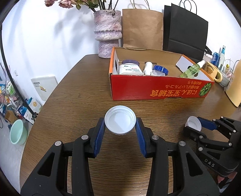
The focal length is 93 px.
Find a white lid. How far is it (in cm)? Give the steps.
Position in the image: (120, 121)
Endpoints: (108, 110), (132, 129)
Span in the image = sqrt((132 - 108)^2 + (129 - 110)^2) = 31 px
Actual span ≈ 3.9 cm
Distance from the camera = focal length * actual span / span in the image = 93 * 3.9 / 31 = 11.7 cm
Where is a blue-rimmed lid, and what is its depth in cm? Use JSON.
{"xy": [159, 69], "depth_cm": 26.5}
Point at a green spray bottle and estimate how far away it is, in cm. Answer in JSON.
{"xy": [192, 68], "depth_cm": 24.0}
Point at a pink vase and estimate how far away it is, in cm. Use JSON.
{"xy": [107, 33], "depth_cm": 32.0}
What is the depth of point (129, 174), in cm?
10.0
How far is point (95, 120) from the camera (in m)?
0.174
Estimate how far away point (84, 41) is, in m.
0.448
